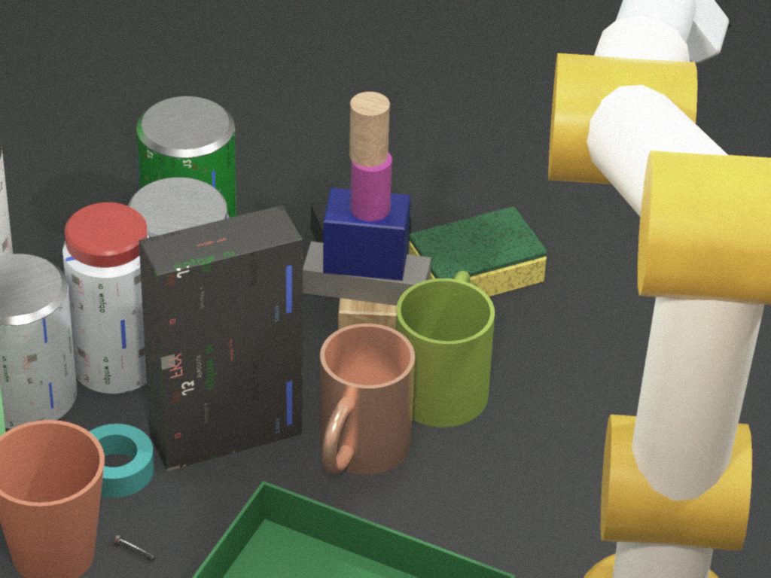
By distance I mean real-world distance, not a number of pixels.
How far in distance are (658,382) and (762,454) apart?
36.2cm

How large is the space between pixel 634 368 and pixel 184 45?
0.534 meters

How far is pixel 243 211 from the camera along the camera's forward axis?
1.882m

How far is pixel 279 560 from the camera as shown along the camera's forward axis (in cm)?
160.2

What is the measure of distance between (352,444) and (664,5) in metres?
0.377

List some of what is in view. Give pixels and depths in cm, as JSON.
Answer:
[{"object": "sponge", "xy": [484, 250], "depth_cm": 180.3}]

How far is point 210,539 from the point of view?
161.9 centimetres

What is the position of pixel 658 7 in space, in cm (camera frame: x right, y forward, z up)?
(17.5, 151.7, 18.1)

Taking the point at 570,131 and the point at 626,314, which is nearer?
the point at 570,131

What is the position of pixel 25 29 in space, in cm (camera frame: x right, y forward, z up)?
(-31.4, 205.9, 22.6)

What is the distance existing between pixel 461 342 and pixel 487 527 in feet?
0.425

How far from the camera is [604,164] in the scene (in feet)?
4.594

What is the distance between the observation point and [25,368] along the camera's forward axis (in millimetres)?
1648

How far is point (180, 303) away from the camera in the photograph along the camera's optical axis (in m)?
1.567

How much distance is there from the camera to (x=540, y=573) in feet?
5.262

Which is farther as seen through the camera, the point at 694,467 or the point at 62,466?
the point at 62,466

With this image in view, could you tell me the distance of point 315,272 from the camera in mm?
1758

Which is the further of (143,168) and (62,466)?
(143,168)
